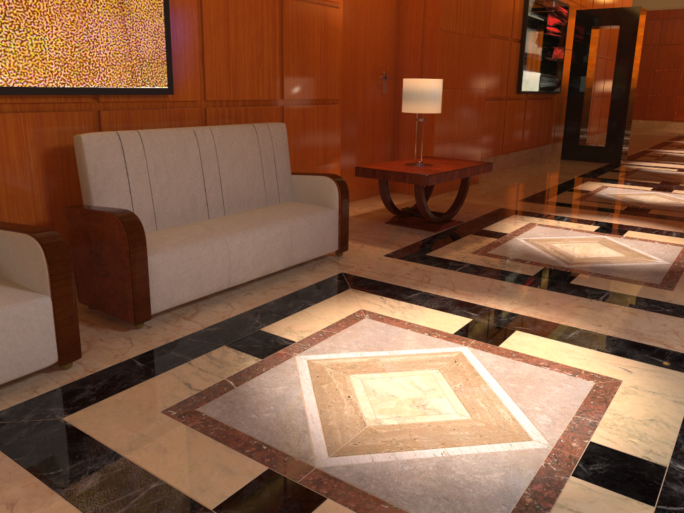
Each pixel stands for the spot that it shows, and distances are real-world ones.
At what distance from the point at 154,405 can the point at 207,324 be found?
787mm

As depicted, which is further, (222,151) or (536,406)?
(222,151)

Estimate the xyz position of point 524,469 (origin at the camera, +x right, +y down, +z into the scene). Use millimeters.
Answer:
(593, 769, 1920)

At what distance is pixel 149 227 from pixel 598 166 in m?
8.21

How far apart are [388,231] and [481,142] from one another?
122 inches

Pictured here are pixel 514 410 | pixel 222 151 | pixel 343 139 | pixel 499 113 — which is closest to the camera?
pixel 514 410

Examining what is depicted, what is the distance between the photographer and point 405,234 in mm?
4956

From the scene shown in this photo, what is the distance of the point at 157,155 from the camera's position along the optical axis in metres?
3.39

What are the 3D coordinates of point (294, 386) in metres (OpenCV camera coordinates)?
(-0.19, 0.63, 2.43)

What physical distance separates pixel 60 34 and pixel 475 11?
5.04 m

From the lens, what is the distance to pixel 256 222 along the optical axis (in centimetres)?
360

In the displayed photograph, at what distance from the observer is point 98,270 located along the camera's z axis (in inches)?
118

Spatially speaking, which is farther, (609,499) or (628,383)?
(628,383)

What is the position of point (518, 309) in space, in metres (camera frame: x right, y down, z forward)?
(0.99, 0.43, 3.32)

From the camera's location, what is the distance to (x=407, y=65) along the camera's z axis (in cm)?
652

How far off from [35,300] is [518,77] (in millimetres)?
7772

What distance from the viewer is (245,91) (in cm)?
431

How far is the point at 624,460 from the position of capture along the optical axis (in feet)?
6.49

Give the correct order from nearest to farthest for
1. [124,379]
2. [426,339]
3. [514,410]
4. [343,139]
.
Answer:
1. [514,410]
2. [124,379]
3. [426,339]
4. [343,139]

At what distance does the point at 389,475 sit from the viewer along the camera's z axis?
6.18 feet

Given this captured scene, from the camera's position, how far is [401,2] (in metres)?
6.42

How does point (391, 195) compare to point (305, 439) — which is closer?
point (305, 439)

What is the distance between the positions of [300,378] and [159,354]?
689 millimetres
